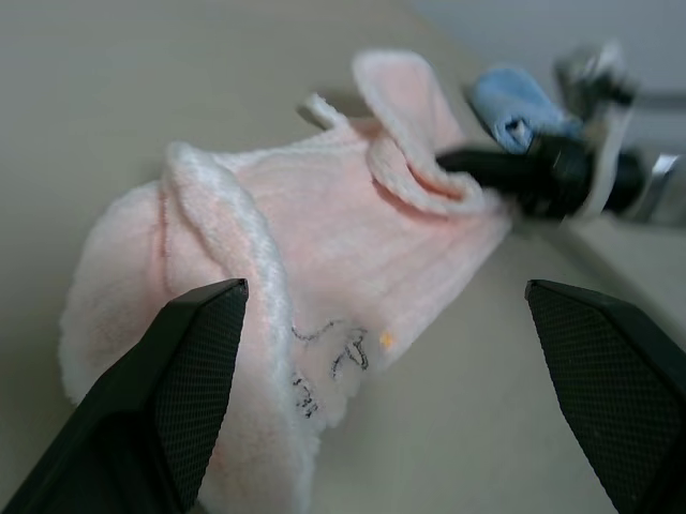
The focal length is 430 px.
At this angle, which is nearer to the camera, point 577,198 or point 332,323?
point 332,323

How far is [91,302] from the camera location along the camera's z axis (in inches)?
4.88

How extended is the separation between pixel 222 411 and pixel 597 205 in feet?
0.94

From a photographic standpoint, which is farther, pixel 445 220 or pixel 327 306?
pixel 445 220

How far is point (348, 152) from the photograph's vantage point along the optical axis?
0.856 ft

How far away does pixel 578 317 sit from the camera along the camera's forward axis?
83 mm

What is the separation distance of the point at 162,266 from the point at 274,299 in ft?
0.12

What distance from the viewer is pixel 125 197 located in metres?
0.15

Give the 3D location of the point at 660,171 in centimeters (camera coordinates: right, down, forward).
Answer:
(21.6, -5.9, 28.4)

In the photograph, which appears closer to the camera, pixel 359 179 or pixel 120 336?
pixel 120 336

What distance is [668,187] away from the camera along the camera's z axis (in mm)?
284

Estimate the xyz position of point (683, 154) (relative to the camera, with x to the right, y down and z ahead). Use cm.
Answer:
(23.1, -7.1, 28.3)

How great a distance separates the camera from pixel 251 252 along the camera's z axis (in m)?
0.13

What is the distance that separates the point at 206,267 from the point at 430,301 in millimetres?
134

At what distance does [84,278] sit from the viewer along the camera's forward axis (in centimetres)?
12.9

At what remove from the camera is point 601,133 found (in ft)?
0.91

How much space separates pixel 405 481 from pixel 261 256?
3.85 inches

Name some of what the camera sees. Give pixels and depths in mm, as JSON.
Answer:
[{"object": "small dark embroidered squiggle", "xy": [333, 359], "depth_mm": 168}]
